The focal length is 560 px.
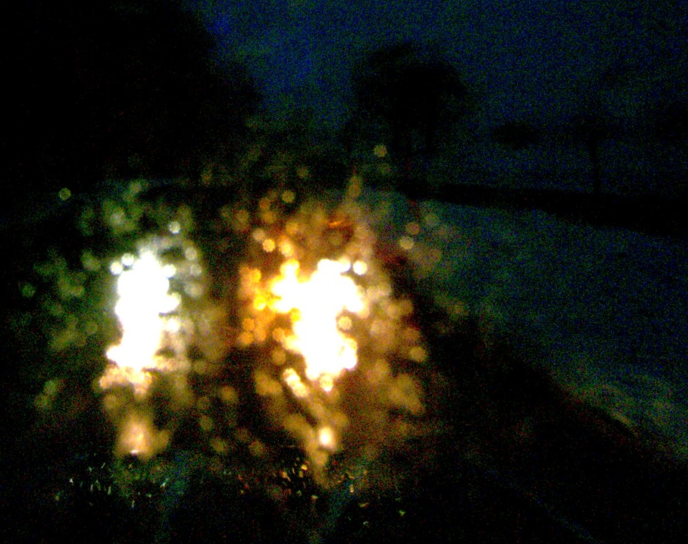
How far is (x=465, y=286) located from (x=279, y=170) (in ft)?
117

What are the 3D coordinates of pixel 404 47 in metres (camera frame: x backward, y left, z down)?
(-49.79, -5.43, -19.58)

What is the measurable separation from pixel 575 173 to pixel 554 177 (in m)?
0.85

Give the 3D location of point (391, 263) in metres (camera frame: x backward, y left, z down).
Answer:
(-8.52, -0.62, -0.14)

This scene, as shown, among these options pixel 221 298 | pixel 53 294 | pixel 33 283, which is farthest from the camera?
pixel 33 283

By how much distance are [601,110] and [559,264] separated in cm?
319

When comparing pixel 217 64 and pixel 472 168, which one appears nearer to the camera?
pixel 472 168

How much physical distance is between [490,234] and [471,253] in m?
1.64

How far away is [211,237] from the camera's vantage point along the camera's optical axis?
5.83 metres

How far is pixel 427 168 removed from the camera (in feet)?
121

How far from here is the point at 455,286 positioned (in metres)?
7.01

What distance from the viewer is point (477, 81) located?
27.3 meters

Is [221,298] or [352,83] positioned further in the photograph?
[352,83]

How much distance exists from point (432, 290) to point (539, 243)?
10.7ft

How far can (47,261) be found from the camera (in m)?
8.64

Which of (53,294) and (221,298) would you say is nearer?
(221,298)

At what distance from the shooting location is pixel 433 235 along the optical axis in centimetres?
1040

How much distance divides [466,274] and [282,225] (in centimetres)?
277

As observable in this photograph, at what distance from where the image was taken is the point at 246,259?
4217mm

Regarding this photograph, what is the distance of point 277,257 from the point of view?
170 inches

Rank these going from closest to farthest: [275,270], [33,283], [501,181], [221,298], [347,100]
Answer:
[221,298]
[275,270]
[33,283]
[501,181]
[347,100]

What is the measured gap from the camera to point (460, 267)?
25.6 feet

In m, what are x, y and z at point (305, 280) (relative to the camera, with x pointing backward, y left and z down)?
(-3.98, 0.27, 0.07)
